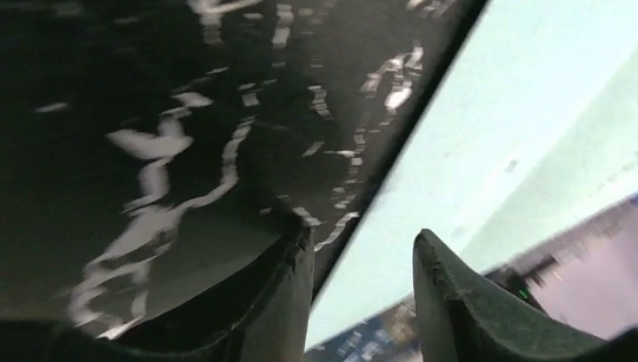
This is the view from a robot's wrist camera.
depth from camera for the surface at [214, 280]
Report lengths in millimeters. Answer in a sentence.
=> In camera coordinates, the surface at [214, 280] has a depth of 145 millimeters.
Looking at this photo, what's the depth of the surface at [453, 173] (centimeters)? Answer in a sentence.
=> Seen from the camera, the surface at [453, 173] lies at a depth of 17.8 centimeters.
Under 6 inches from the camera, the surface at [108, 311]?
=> Yes.
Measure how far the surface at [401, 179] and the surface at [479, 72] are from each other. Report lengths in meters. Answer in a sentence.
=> A straight line from the surface at [401, 179] to the surface at [479, 72] would be 0.043 meters long.
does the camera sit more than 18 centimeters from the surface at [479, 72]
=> No.
